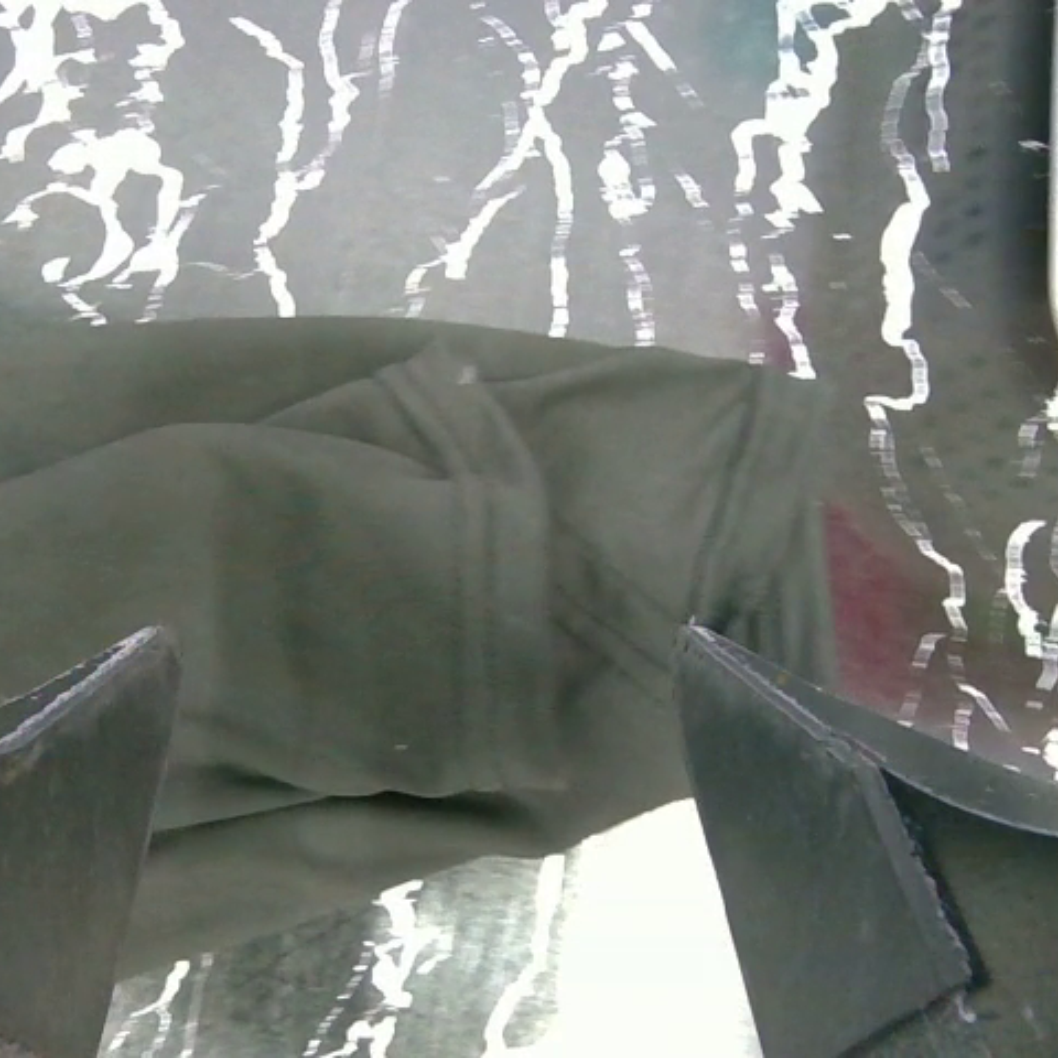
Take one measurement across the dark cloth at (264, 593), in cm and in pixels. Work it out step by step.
Physical size ≈ 15.0 cm
Edges: (235, 942), (287, 321)
Size in pixels = √((287 − 235)² + (942 − 321)²) = 623 px
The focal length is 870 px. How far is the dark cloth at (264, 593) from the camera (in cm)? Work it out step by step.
Depth = focal length × physical size ÷ size in pixels = 870 × 15.0 ÷ 623 = 20.9 cm
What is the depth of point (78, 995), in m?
0.11
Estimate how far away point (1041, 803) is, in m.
0.07
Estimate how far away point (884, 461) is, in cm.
24.6
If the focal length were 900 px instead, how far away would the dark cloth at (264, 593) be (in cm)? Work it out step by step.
Depth = focal length × physical size ÷ size in pixels = 900 × 15.0 ÷ 623 = 21.7 cm
